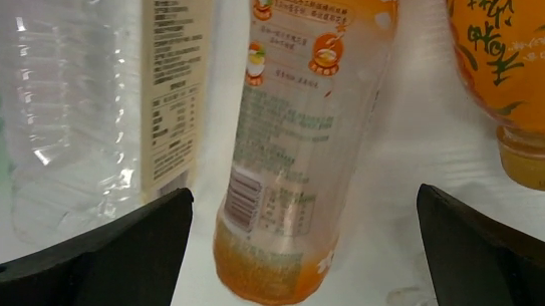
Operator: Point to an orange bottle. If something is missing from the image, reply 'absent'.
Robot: [537, 21]
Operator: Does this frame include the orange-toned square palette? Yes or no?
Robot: no
